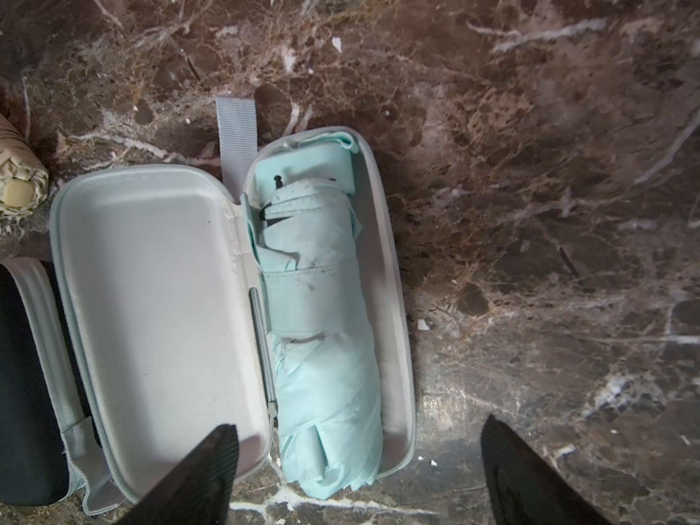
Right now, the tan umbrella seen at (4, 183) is 29.7 cm from the gripper tips.
